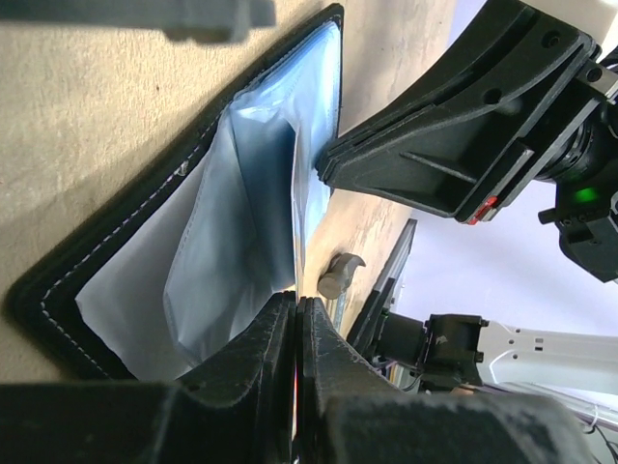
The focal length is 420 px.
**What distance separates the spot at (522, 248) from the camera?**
73.5 centimeters.

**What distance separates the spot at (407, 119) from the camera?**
18.7 centimeters.

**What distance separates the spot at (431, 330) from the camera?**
54.6 centimeters.

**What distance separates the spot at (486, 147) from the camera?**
20.5 centimeters.

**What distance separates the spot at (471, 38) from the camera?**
19.7 centimeters.

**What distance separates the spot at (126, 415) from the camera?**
3.2 centimeters.

